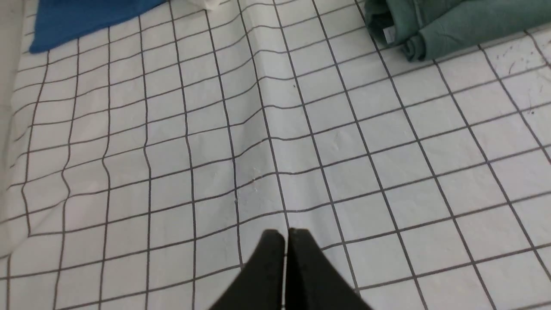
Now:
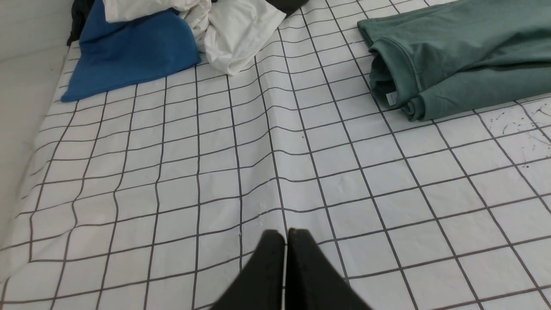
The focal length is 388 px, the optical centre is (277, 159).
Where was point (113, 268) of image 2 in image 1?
[113, 237]
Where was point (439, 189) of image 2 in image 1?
[439, 142]
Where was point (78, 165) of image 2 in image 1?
[61, 128]
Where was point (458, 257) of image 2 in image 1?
[455, 218]
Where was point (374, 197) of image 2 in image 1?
[371, 154]
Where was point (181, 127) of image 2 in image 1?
[163, 78]
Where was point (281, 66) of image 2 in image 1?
out of view
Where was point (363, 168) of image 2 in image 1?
[359, 122]
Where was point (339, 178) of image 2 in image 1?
[334, 134]
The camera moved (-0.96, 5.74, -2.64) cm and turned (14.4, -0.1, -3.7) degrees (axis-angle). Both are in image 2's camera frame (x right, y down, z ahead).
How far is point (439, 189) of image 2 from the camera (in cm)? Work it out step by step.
In image 1: (439, 142)
Lens distortion: small
Without the rotation = (439, 142) rotated by (-14.4, 0.1, 3.7) degrees = (441, 252)
Parallax in y = 252 − 189 = 63 px
Pixels from centre = 252 − 159 = 93 px
Depth = (focal length × move down − pixels from centre × move ahead) / parallax = (388 × 5.74 − 93 × (-2.64)) / 63 = (2227.12 − (-245.52)) / 63 = 2472.64 / 63 = 39.2 cm
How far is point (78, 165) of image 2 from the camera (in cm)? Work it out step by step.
In image 1: (61, 128)
Lens distortion: small
Without the rotation = (61, 128) rotated by (-14.4, 0.1, 3.7) degrees = (60, 212)
Parallax in y = 212 − 165 = 47 px
Pixels from centre = 212 − 159 = 53 px
Depth = (focal length × move down − pixels from centre × move ahead) / parallax = (388 × 5.74 − 53 × (-2.64)) / 47 = (2227.12 − (-139.92)) / 47 = 2367.04 / 47 = 50.4 cm
